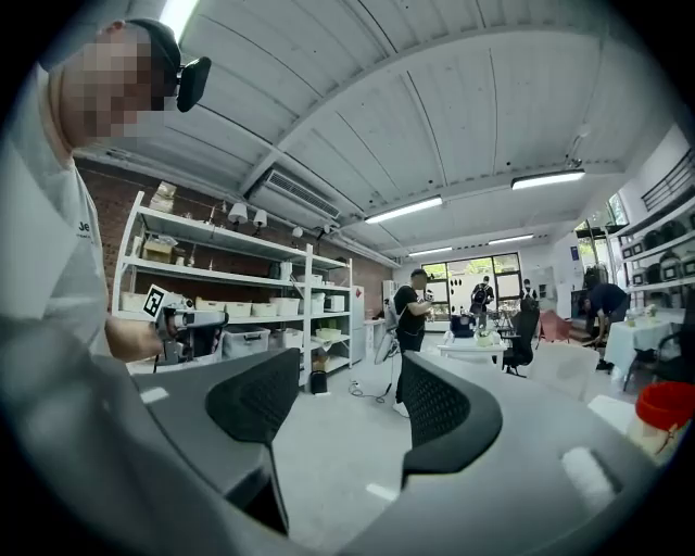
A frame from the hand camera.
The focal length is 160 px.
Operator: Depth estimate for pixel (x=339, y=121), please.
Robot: Around 1.29 meters
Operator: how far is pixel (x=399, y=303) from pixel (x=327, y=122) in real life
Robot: Around 2.07 meters
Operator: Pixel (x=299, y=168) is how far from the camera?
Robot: Around 1.95 meters
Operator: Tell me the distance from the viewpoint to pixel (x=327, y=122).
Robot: Around 1.30 meters
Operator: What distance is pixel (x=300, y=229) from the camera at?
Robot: Around 2.22 meters
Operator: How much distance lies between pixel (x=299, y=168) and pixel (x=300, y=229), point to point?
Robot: Around 0.84 meters
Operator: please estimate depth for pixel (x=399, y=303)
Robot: Around 1.78 meters
